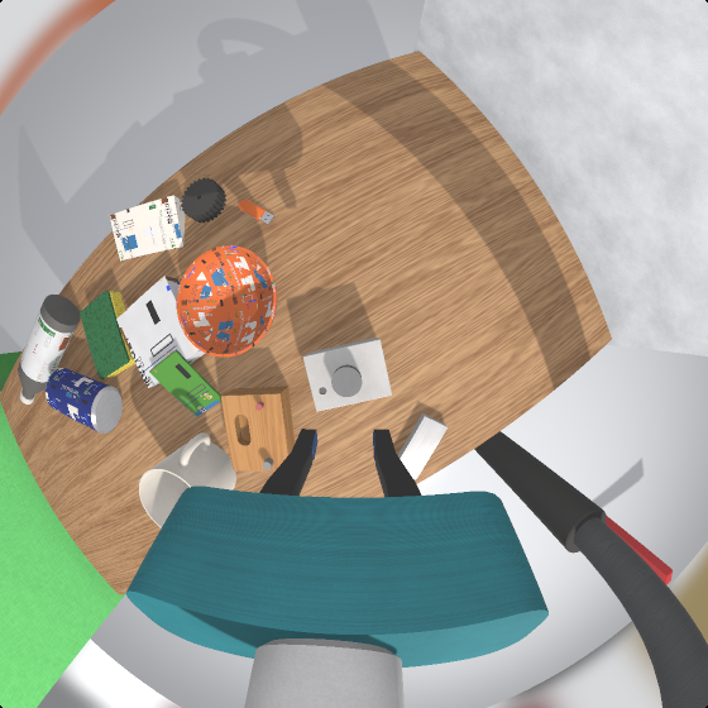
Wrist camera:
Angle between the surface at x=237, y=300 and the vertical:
90°
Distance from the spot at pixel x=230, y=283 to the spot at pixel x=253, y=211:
88 mm
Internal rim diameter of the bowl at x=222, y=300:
106 mm
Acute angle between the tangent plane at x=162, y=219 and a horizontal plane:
28°
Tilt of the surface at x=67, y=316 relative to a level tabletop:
90°
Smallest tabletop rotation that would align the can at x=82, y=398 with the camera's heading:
82°
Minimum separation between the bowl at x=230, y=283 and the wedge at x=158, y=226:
73 mm
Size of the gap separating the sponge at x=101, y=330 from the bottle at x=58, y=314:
22 mm
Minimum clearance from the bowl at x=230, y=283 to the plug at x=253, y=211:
55 mm
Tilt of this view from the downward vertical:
5°
